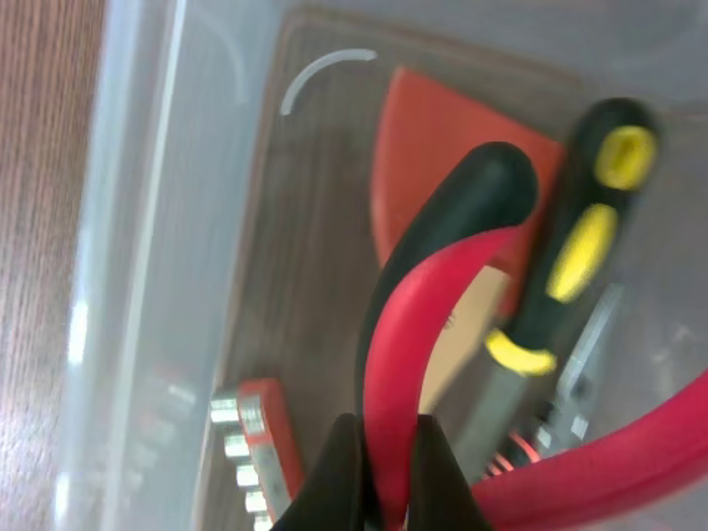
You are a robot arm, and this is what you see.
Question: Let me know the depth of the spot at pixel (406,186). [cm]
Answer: 17.5 cm

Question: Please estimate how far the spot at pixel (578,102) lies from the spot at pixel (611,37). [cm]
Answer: 2.8 cm

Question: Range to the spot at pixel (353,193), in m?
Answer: 0.187 m

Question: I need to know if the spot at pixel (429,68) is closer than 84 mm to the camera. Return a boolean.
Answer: false

